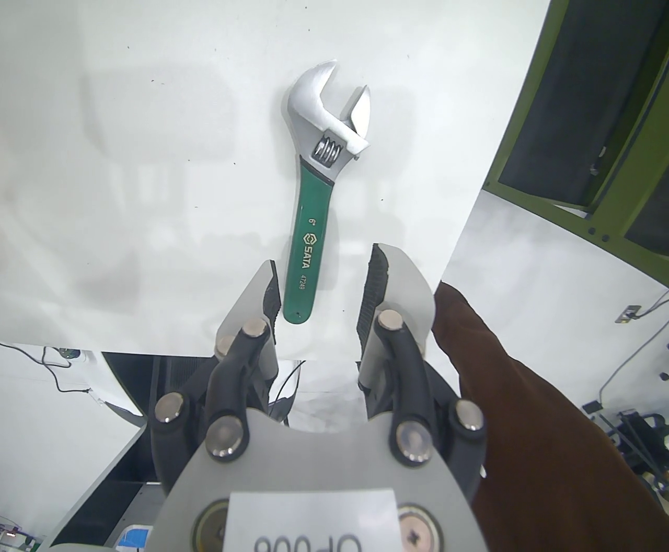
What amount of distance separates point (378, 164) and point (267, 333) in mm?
106

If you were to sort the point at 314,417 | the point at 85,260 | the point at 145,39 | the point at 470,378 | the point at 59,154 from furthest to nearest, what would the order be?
the point at 314,417, the point at 470,378, the point at 85,260, the point at 59,154, the point at 145,39

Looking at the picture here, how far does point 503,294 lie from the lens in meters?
1.062

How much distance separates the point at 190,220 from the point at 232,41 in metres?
0.093

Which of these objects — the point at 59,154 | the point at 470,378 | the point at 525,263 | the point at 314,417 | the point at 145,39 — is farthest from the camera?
the point at 314,417

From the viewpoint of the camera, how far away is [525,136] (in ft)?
1.896

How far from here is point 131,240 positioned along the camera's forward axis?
154mm

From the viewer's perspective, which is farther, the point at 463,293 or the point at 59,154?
the point at 463,293

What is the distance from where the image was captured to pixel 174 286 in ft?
0.567

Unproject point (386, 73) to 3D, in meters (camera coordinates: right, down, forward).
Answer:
(0.030, -0.091, 0.114)

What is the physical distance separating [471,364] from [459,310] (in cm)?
16.2

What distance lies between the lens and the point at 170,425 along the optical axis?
0.208 feet

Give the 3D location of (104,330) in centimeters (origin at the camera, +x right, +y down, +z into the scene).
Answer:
(-17.4, 5.1, 19.3)

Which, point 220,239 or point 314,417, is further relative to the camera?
point 314,417

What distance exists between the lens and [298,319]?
186mm

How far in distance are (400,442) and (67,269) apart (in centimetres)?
22.1

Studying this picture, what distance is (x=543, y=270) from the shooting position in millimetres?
1013

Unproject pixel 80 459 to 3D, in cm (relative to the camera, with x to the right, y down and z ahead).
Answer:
(-164.7, 131.1, 153.5)

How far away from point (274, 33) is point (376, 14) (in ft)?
0.149

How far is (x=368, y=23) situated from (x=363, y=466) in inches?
6.29

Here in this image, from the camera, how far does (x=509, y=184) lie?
2.084ft

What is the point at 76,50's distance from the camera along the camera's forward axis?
0.101 meters
